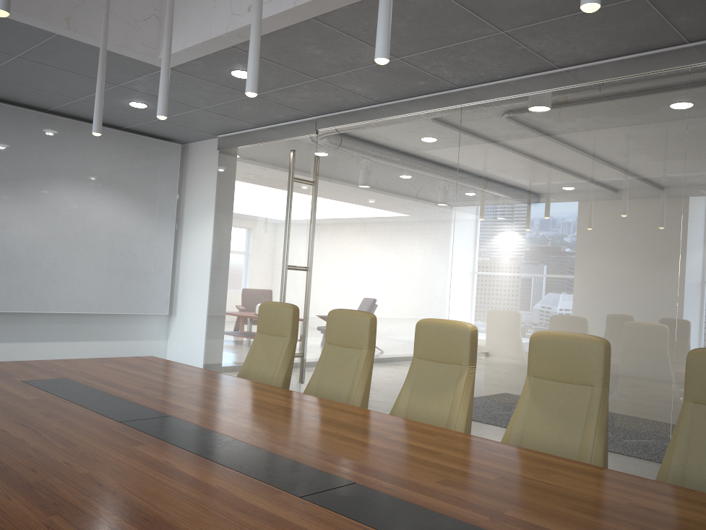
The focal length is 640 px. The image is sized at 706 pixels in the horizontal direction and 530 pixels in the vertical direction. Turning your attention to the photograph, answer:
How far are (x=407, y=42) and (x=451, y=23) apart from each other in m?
0.50

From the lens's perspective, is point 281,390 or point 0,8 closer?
point 0,8

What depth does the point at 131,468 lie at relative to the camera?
86.9 inches

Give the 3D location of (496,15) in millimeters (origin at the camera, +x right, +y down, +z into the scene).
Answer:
(994, -1723, 4433)

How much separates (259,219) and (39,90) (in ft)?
9.36

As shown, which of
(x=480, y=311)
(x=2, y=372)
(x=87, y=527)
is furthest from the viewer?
(x=480, y=311)

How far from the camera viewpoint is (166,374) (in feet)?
14.1

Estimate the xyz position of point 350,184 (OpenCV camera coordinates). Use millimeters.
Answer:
(-32, -882, 7047)

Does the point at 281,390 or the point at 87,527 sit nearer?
the point at 87,527

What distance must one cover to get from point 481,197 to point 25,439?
4369mm

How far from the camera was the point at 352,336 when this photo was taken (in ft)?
14.5

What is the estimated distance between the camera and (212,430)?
2832 mm

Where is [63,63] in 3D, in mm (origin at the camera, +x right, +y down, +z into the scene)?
(-2757, -1923, 6122)

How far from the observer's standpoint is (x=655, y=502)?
2.23 metres

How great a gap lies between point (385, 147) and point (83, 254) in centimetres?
431

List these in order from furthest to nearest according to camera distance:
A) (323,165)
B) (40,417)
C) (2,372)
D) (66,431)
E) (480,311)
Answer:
(323,165) > (480,311) > (2,372) > (40,417) > (66,431)

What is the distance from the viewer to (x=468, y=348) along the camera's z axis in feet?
12.4

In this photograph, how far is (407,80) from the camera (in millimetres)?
5946

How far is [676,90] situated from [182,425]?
13.8 ft

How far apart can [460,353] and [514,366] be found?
1.90 meters

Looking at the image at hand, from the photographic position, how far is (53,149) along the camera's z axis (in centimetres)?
803

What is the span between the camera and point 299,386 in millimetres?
7386

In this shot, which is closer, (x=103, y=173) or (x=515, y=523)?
(x=515, y=523)
